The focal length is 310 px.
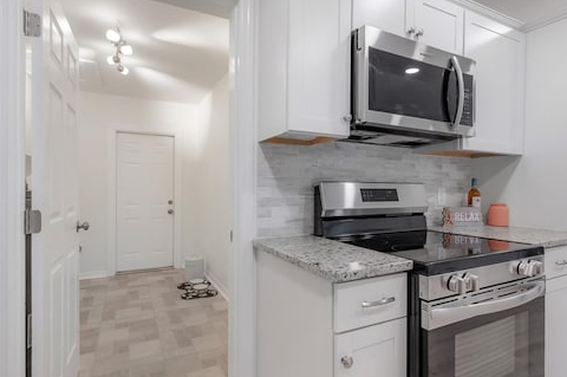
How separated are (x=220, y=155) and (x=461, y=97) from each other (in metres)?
2.44

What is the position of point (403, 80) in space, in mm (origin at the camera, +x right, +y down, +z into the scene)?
(549, -488, 1455)

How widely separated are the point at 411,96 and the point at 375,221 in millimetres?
648

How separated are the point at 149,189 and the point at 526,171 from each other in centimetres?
427

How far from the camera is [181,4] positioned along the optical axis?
1.53 metres

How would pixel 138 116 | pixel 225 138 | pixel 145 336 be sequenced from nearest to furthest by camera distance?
pixel 145 336
pixel 225 138
pixel 138 116

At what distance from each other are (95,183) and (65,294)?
2.98 meters

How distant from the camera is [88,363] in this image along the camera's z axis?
2012 mm

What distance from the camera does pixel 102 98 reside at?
163 inches

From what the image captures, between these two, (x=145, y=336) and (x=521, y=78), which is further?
(x=145, y=336)

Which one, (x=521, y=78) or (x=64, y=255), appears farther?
(x=521, y=78)

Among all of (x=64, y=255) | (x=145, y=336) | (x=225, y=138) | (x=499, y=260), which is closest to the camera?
(x=499, y=260)

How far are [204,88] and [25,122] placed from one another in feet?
9.50

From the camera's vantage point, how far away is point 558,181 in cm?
184

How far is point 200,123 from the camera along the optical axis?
4455 mm

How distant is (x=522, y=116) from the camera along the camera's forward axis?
2019 millimetres

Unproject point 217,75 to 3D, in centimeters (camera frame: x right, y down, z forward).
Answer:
(-72, -124, 349)

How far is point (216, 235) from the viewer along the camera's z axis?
11.9ft

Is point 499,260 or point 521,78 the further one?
point 521,78

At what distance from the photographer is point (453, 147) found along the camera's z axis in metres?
1.81

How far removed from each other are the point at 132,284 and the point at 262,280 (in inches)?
117

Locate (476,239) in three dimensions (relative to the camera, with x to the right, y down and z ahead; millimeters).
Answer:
(978, 261, 1577)

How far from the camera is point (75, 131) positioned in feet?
5.70
